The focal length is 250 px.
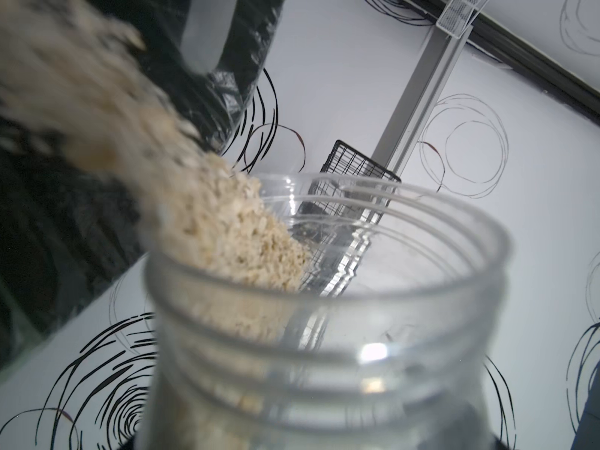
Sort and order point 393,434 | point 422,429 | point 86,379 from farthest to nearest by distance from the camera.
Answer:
point 86,379, point 422,429, point 393,434

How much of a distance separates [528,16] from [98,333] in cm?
92.6

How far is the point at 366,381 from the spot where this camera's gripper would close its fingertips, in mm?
148

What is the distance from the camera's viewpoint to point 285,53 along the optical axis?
50.4cm

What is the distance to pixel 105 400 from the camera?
1.386 ft

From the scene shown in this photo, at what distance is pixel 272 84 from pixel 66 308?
496mm

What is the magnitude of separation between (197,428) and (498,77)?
0.735 metres

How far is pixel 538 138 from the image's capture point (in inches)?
20.08

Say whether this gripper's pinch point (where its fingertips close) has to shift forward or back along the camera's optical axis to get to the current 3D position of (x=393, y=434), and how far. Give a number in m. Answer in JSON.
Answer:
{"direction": "back", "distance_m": 0.030}

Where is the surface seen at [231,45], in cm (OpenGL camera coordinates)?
(-3.3, 8.2, -12.5)

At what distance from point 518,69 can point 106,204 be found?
0.738 metres

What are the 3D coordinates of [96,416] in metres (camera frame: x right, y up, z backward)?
(-0.324, -0.286, -0.419)

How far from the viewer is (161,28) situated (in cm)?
12.2

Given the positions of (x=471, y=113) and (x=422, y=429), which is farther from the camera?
(x=471, y=113)

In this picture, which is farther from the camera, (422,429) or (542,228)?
(542,228)

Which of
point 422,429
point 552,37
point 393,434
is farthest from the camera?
point 552,37

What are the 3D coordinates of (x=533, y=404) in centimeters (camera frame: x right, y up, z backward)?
(43.7, -31.1, -44.9)

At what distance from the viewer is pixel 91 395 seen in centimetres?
42.1

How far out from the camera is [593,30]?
1.372 ft

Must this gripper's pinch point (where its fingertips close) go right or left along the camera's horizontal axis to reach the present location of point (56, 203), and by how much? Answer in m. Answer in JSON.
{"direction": "left", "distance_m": 0.100}

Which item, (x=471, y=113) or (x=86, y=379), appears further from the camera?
(x=471, y=113)

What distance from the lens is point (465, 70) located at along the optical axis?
1.706 ft

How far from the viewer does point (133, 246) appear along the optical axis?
113 mm

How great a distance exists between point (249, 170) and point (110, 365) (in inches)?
14.96

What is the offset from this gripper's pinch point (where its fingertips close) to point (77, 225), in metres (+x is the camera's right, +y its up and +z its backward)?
(-0.094, 0.050, -0.010)

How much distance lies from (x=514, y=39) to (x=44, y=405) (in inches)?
40.70

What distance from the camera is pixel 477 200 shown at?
493 mm
